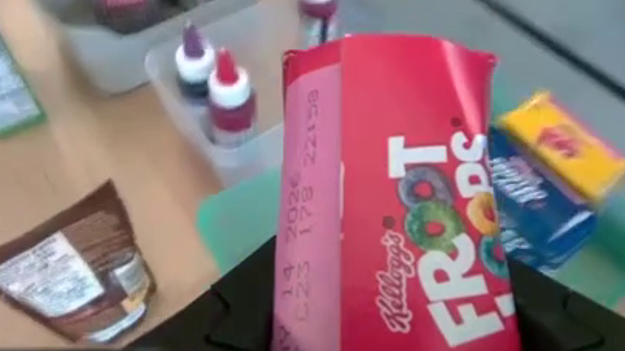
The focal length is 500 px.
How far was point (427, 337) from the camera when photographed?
0.203 feet

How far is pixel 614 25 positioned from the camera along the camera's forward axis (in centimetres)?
186.8

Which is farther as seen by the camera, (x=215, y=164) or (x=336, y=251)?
(x=215, y=164)

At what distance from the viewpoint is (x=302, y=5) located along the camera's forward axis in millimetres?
421

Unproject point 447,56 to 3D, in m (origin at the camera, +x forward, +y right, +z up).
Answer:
(0.077, 0.021, 0.019)

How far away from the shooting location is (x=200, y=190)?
40.4cm

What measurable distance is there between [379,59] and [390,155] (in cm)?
1.6

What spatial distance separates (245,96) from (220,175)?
0.079 meters

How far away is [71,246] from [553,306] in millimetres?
257

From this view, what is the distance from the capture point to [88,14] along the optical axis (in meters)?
0.521

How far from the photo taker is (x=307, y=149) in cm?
7.5

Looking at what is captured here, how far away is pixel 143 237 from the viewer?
14.97 inches

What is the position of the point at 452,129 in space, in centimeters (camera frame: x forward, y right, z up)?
(7.3, 2.1, 0.7)

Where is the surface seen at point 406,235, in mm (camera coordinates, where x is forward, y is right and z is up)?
(66, 12, -8)

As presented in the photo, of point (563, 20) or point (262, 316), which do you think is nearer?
point (262, 316)

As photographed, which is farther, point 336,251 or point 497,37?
point 497,37

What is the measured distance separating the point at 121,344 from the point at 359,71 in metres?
0.319

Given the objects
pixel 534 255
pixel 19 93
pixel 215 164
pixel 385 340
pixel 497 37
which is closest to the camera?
pixel 385 340

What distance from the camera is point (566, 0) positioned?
1954 millimetres

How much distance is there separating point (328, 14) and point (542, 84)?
4.865ft

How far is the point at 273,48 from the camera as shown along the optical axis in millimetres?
477

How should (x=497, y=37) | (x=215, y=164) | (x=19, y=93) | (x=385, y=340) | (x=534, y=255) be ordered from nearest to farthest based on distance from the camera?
(x=385, y=340)
(x=534, y=255)
(x=215, y=164)
(x=19, y=93)
(x=497, y=37)
